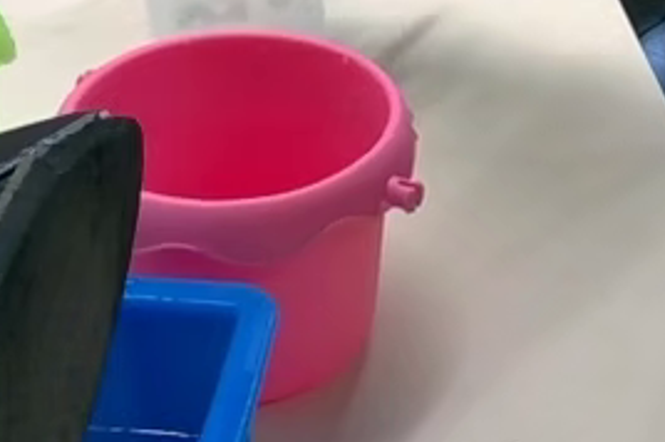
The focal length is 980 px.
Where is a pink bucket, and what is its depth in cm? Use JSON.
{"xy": [271, 217], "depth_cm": 28.0}
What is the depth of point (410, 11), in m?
0.59
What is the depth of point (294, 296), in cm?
29.9
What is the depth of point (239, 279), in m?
0.29
